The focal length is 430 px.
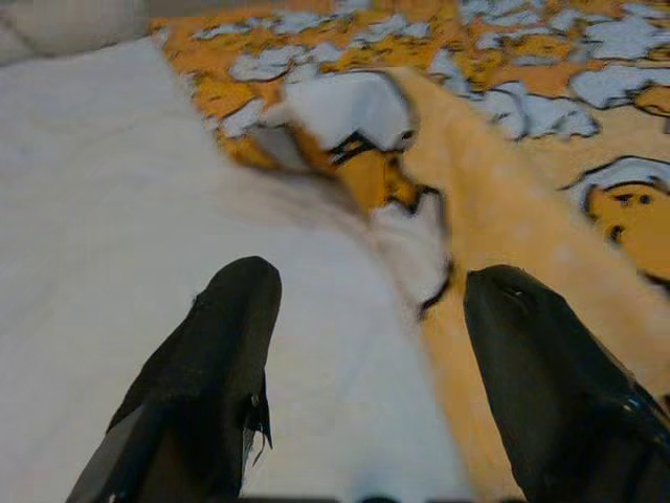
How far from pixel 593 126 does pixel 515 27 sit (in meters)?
0.42

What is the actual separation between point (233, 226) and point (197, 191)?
8.6 cm

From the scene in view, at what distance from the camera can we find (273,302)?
9.4 cm

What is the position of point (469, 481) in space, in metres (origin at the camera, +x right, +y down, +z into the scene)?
(0.074, 0.126, 0.237)

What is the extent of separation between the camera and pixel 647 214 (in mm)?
309

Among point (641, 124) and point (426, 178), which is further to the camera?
point (641, 124)

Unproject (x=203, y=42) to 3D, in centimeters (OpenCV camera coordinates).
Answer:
(-27.6, -43.9, 87.4)

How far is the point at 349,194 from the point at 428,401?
224 millimetres

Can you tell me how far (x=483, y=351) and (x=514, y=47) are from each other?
733 mm

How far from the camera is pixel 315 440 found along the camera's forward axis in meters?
0.25

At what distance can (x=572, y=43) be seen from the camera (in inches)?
26.47

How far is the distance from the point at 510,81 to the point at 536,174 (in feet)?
1.13

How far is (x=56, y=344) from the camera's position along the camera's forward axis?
31.1 centimetres

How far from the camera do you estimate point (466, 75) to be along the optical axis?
584 millimetres

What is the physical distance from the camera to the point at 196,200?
44.2 cm

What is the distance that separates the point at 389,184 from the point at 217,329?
294 millimetres

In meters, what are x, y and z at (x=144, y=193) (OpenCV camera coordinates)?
(-0.210, -0.067, 0.464)

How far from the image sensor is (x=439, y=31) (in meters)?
0.77

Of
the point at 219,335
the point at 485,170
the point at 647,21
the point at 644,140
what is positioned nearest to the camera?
the point at 219,335

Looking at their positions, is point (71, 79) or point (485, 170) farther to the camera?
point (71, 79)

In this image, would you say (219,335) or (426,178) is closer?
(219,335)

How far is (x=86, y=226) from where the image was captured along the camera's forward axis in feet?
1.39

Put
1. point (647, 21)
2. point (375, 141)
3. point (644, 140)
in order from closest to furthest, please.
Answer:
point (375, 141), point (644, 140), point (647, 21)
